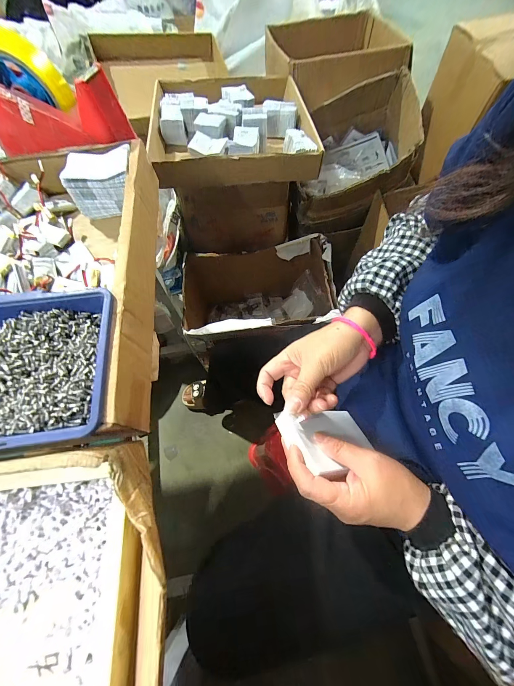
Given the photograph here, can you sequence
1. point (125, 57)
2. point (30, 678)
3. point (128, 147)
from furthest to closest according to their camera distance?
point (125, 57), point (128, 147), point (30, 678)

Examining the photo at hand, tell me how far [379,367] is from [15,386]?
35.8 cm

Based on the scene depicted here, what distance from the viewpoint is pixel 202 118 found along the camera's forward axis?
1.937 feet

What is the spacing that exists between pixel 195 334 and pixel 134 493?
0.529 m

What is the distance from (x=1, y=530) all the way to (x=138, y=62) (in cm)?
121.8

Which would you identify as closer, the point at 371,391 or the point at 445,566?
the point at 445,566

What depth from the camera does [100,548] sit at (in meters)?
0.189

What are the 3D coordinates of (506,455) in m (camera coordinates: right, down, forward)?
(0.149, 0.067, 0.161)

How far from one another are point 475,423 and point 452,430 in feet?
0.058

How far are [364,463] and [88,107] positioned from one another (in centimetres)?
47.2

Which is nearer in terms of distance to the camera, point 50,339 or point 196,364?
point 50,339

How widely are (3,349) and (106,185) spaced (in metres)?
0.209

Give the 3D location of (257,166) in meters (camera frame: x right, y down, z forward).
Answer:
(0.001, -0.374, 0.571)

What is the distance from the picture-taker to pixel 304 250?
85.9cm

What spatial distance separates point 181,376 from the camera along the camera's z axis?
1092 mm

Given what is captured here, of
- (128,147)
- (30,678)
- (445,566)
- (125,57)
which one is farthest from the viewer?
(125,57)

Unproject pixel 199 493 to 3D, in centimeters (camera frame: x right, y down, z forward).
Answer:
(-18.5, 48.3, 86.8)

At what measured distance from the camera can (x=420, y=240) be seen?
298 mm

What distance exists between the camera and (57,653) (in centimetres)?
16.9

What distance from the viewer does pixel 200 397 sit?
94.0 cm

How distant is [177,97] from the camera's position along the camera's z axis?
0.647m

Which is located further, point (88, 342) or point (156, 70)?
point (156, 70)

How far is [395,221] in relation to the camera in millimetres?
344
